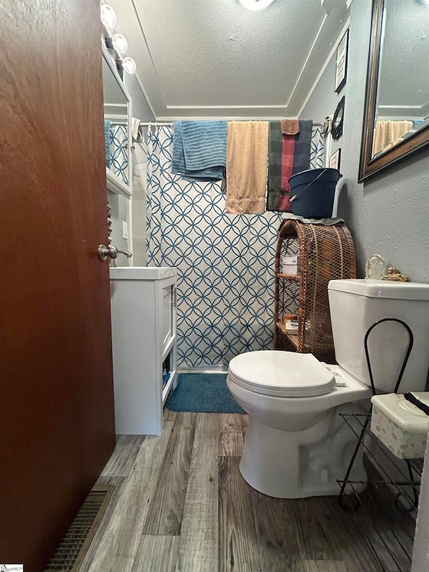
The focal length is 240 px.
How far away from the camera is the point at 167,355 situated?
1370mm

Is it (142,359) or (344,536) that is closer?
(344,536)

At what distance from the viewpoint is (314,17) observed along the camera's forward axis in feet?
4.38

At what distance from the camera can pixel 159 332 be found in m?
1.13

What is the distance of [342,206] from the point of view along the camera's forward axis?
1354 millimetres

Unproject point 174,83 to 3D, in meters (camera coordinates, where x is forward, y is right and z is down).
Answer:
(1.80, -0.30, -1.54)

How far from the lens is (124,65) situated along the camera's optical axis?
1.31 metres

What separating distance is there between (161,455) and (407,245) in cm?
132

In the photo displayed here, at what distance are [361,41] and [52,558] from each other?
237cm

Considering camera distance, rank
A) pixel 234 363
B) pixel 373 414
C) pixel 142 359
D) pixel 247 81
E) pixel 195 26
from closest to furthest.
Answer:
pixel 373 414 < pixel 234 363 < pixel 142 359 < pixel 195 26 < pixel 247 81

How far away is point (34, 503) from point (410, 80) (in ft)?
5.90

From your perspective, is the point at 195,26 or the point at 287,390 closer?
the point at 287,390

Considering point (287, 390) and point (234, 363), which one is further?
point (234, 363)

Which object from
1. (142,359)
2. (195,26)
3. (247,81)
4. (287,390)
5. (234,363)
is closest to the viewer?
(287,390)

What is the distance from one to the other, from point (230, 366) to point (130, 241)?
1.12 metres

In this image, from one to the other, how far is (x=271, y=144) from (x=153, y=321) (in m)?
1.41

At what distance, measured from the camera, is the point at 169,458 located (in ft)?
3.38

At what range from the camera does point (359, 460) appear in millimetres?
898

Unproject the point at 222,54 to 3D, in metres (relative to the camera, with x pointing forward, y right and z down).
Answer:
(1.56, 0.06, -1.53)

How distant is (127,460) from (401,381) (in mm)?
1115

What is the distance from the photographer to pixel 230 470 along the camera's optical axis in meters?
0.98

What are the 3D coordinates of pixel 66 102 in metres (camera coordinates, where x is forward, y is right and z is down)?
(0.70, -0.44, -0.55)

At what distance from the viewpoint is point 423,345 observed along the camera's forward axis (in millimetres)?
765
